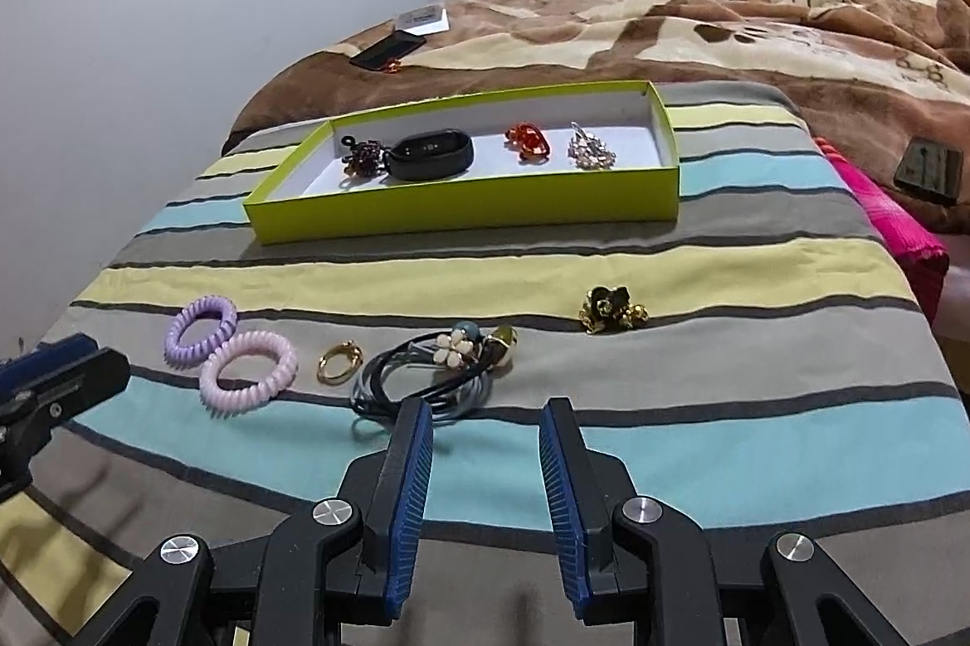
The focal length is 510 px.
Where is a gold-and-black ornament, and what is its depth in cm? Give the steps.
Position in the image: (611, 308)
Endpoints: (580, 311), (640, 305)
Span in pixels = √((640 − 580)² + (311 − 305)²) = 60 px
Actual span ≈ 2.6 cm
Distance from the camera = focal length × actual span ÷ span in pixels = 510 × 2.6 ÷ 60 = 22.1 cm
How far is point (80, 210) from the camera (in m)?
1.178
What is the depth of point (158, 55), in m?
1.225
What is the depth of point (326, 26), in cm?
165.5
